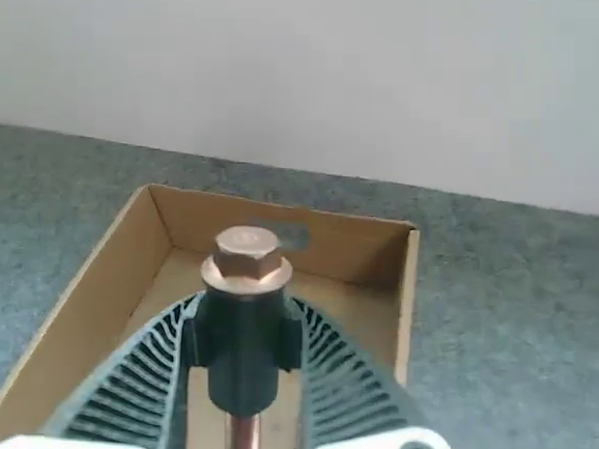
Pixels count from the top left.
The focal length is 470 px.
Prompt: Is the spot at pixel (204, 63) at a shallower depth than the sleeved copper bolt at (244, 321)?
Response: nope

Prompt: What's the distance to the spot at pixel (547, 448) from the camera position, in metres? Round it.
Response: 0.26 metres

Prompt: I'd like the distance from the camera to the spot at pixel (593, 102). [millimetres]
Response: 296 millimetres

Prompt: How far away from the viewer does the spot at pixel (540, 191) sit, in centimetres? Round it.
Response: 36 centimetres

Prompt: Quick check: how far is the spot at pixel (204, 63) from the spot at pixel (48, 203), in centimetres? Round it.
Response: 20 centimetres

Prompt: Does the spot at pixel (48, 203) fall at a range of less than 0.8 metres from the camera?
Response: yep

